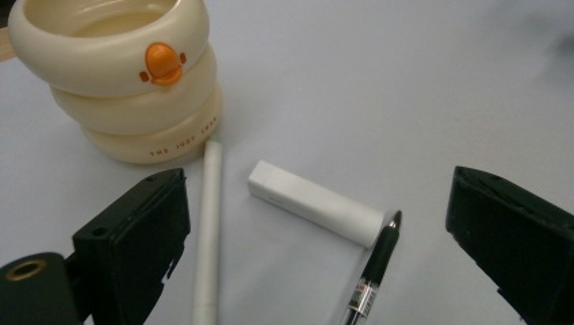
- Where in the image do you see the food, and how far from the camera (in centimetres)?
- No food in view, so I can't say.
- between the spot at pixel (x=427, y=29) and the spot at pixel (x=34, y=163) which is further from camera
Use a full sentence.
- Of the spot at pixel (x=427, y=29) and the spot at pixel (x=34, y=163), the one with the larger depth is the spot at pixel (x=427, y=29).
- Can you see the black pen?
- yep
